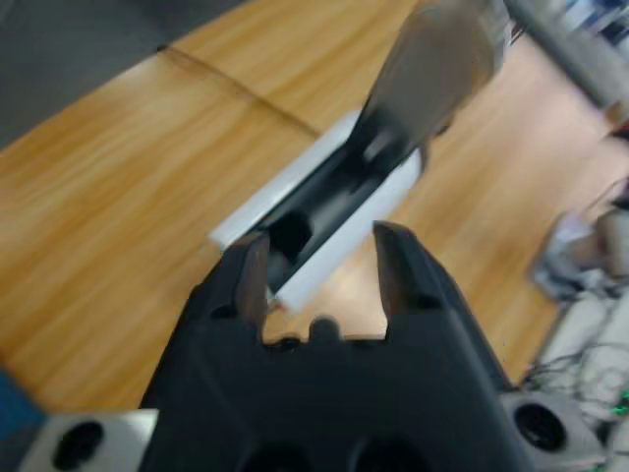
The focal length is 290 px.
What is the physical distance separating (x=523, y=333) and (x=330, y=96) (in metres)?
0.548

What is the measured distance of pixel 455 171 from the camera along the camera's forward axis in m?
0.558

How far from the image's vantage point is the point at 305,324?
43.5 cm

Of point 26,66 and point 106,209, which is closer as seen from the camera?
point 106,209

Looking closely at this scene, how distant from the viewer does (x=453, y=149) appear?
0.567m

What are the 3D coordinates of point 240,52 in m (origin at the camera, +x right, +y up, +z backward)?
(-0.135, 0.340, -0.489)

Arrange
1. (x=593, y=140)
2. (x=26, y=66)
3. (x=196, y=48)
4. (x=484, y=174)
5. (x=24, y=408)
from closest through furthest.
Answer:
(x=24, y=408), (x=196, y=48), (x=484, y=174), (x=593, y=140), (x=26, y=66)

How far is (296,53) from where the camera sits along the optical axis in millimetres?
517

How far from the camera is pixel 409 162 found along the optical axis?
27.9cm

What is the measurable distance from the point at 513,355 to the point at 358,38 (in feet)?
2.137

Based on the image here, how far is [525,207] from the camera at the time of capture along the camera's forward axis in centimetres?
58.4

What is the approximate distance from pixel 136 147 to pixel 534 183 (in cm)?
73.3

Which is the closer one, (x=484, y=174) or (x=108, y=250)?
(x=108, y=250)

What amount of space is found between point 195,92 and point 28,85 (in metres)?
1.139

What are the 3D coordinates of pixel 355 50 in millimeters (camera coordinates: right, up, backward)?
(66, 388, -552)

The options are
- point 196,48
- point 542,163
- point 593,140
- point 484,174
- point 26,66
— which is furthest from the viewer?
point 26,66

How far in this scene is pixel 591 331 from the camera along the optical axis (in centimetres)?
53.1

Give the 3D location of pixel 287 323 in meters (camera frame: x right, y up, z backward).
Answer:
(-0.049, -0.100, -0.428)

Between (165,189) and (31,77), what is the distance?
48.32 inches

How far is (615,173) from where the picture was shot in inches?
26.82

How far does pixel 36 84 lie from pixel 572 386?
1.837m

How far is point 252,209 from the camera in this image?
0.246 meters
